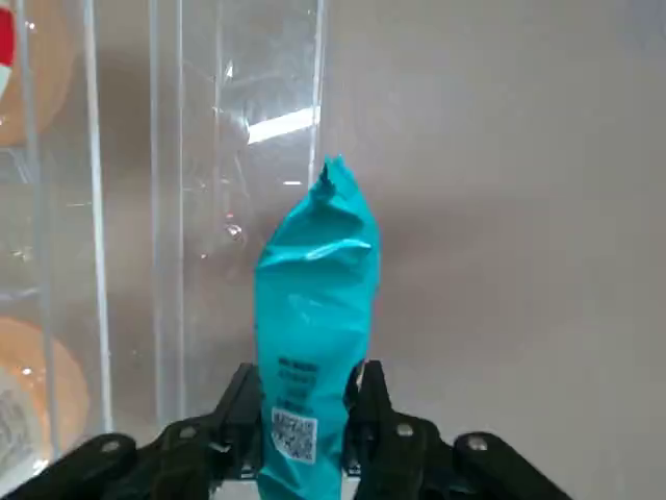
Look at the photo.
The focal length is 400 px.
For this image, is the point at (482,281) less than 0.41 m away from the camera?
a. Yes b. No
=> a
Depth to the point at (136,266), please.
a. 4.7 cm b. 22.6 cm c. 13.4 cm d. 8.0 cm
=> b
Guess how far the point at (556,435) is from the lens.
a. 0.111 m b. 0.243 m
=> b
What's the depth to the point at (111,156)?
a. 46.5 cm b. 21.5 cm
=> b
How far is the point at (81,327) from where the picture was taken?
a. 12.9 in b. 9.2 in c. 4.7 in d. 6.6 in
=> b
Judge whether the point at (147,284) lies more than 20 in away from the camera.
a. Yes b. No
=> b
